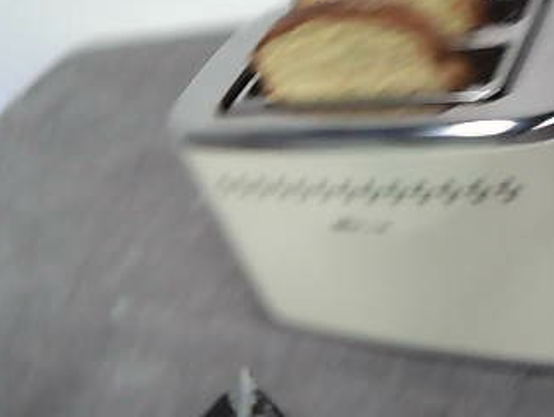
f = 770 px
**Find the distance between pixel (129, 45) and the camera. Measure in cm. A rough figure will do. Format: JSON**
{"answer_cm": 108}

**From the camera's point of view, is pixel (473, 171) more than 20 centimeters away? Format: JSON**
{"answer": true}

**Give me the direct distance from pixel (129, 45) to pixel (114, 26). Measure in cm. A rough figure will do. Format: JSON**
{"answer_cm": 3}

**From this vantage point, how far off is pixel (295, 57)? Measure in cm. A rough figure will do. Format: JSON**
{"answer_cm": 40}

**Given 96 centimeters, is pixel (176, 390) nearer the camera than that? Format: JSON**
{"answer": true}

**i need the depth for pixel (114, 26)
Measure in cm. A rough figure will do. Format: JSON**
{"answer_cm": 108}

